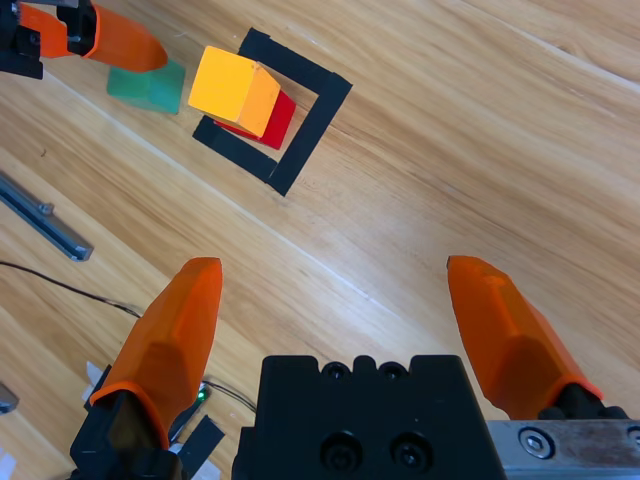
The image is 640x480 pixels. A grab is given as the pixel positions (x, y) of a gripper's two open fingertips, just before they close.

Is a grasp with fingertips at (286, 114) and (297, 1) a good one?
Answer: No

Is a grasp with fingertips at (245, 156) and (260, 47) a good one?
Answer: Yes

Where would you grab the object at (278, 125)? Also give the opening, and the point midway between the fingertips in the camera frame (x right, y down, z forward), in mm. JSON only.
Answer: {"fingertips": [[226, 144], [267, 55]], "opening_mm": 66, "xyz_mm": [-51, -102, 271]}

